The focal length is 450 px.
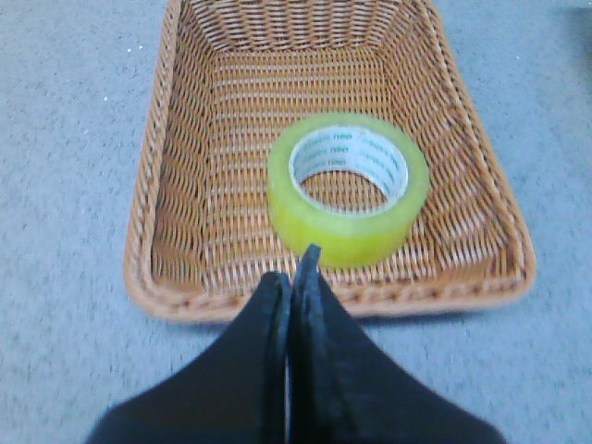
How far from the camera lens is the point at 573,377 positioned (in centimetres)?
29.5

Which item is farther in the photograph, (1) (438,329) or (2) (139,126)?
(2) (139,126)

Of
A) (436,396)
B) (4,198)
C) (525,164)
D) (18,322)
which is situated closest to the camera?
(436,396)

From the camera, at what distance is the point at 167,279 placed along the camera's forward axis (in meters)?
0.268

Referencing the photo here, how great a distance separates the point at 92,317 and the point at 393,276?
20.6 centimetres

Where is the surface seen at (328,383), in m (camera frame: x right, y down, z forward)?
(0.005, 0.029, 0.071)

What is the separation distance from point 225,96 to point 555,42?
37.5 centimetres

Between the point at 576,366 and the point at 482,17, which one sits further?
the point at 482,17

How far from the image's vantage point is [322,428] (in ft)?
0.223

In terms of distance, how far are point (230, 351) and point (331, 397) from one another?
20 mm

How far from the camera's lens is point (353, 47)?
18.49 inches

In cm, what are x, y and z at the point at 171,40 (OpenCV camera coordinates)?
(-10.4, -13.4, 38.0)

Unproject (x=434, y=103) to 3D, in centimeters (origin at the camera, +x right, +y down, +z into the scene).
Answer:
(11.2, -8.0, 37.1)

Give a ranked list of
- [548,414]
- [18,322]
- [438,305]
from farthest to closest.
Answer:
1. [18,322]
2. [548,414]
3. [438,305]

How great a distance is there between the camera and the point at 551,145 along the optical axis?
0.416 meters

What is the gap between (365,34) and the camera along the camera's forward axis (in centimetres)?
46.3

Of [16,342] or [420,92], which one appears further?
[420,92]

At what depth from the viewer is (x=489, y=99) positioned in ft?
1.481

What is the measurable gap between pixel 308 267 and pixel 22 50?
482 millimetres

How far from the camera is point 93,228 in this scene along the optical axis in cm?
34.6

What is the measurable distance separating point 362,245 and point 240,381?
22.3cm

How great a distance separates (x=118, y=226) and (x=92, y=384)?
11.5cm

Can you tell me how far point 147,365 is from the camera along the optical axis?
0.948 ft
